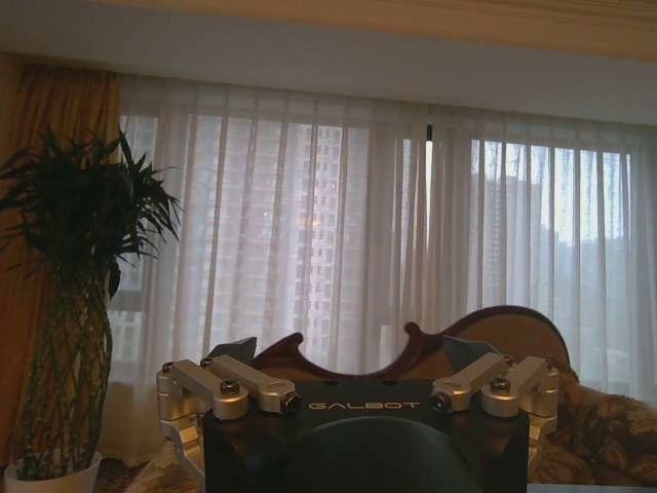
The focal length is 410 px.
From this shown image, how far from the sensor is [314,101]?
103.45 inches

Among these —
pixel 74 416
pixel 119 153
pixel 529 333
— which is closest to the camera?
pixel 74 416

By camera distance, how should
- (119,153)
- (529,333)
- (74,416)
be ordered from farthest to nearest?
(119,153), (529,333), (74,416)

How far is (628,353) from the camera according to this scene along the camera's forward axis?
266.8 cm

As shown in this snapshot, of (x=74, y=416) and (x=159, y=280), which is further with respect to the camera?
(x=159, y=280)

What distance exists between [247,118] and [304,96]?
0.395 meters

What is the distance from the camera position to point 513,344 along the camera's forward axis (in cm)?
190.7

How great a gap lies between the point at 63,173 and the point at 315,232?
137.6cm

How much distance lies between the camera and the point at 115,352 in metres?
2.412

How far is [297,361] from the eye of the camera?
6.199 ft

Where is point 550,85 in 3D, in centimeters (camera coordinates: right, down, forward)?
(117.5, -88.3, 213.7)

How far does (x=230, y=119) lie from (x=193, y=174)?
1.380 feet

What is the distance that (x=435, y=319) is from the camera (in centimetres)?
259.4

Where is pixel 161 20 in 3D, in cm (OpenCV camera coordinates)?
(-73.8, -101.6, 176.0)

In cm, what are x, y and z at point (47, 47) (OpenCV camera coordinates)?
(-144.5, -104.4, 205.7)

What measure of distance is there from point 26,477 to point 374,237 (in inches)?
80.13

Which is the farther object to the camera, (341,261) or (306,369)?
(341,261)

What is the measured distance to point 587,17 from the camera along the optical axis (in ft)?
5.954

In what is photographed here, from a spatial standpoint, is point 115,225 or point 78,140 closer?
point 115,225

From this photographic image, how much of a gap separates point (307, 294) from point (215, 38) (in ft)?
4.828

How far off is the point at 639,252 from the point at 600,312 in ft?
1.726

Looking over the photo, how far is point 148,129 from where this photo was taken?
8.305 ft

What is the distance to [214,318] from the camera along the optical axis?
2.458 metres
